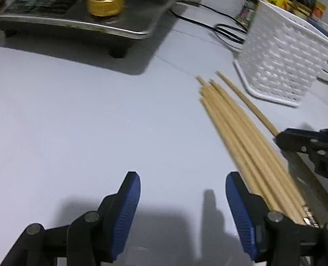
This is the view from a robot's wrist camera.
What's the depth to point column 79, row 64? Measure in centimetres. Point column 79, row 64 sits about 23.5 cm away.
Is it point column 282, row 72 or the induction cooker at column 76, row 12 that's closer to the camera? That would be the induction cooker at column 76, row 12.
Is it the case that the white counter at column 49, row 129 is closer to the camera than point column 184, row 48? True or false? true
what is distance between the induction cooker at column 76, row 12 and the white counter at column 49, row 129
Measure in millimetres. approx 131 mm
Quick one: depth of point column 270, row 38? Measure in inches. Its depth is about 8.0 in.
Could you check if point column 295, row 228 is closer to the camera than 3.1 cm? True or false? false
